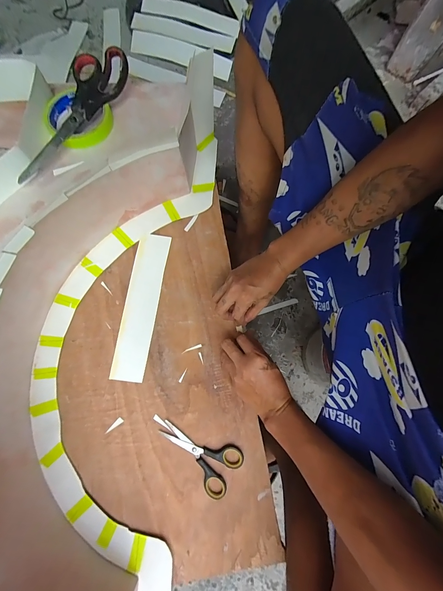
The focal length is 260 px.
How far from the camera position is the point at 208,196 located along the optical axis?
501 millimetres

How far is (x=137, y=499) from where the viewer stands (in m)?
0.392

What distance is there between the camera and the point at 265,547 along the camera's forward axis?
15.05 inches

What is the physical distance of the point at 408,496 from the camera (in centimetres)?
27.3

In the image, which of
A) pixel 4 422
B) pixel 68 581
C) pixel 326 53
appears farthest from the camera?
pixel 4 422

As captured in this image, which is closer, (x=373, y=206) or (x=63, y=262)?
(x=373, y=206)

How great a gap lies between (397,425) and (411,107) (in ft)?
3.525

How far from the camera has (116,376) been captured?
431 millimetres

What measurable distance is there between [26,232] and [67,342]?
0.662ft

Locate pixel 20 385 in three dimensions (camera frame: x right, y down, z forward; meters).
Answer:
(-0.321, 0.144, 0.410)

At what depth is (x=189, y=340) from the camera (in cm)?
45.0

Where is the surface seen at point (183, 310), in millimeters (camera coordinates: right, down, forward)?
(-68, 26, 462)

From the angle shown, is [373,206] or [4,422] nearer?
[373,206]

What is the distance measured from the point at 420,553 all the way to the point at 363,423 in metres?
0.119

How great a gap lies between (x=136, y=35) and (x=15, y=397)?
1169mm

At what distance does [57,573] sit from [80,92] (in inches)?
24.89

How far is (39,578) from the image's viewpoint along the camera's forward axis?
29.8 centimetres

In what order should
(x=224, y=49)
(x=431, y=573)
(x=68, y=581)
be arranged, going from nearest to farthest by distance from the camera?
(x=431, y=573)
(x=68, y=581)
(x=224, y=49)

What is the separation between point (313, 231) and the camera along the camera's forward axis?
1.107 ft

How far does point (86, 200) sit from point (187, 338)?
0.897 ft

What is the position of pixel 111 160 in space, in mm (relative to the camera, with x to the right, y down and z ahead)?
(-160, -198, 375)

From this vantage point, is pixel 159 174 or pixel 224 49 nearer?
pixel 159 174

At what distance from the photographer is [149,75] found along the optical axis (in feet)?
2.919
